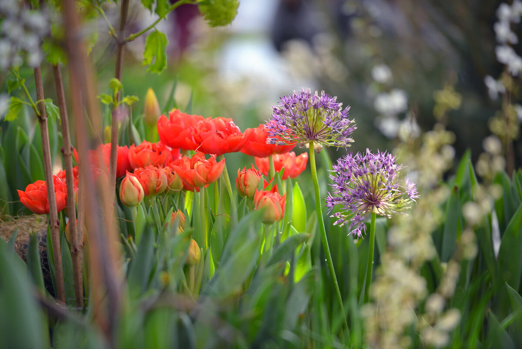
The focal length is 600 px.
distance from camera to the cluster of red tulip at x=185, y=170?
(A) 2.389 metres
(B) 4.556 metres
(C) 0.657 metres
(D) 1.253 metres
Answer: (C) 0.657 metres
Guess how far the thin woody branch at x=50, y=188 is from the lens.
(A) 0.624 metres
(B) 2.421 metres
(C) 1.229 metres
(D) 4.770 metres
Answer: (A) 0.624 metres
